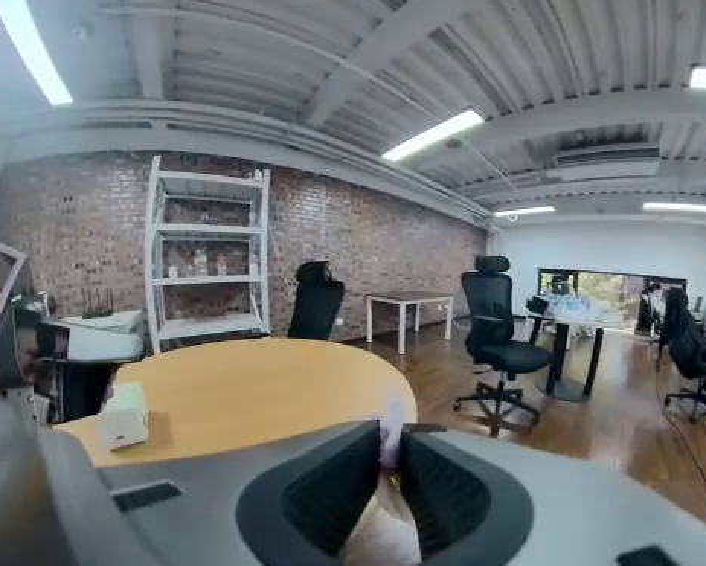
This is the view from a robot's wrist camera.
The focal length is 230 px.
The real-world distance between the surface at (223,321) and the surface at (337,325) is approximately 1.54 meters.
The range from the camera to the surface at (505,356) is 1.20 meters.
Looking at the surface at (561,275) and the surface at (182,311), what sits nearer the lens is the surface at (182,311).
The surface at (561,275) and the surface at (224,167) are 6.29 meters apart.
